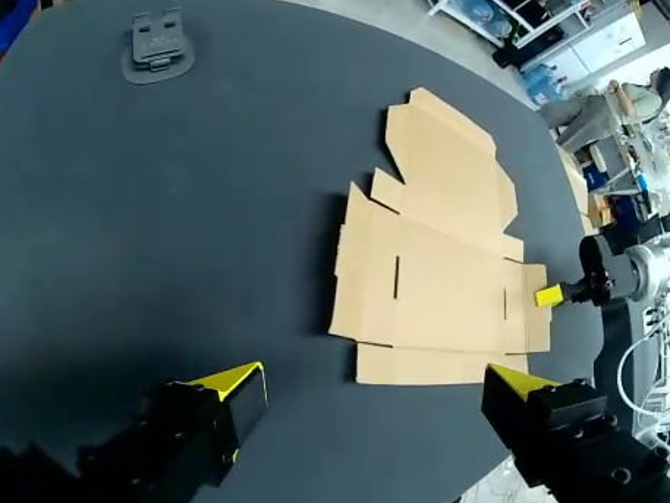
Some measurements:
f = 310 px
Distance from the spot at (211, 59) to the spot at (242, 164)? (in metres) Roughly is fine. Straight line: 0.14 metres.
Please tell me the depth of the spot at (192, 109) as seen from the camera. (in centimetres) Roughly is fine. About 25 centimetres.
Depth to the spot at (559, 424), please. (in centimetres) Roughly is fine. I'd say 6 centimetres.
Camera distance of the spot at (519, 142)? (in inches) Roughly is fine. It's about 21 inches away.
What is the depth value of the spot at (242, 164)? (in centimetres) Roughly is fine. Around 26 centimetres.
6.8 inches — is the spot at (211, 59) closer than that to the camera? no
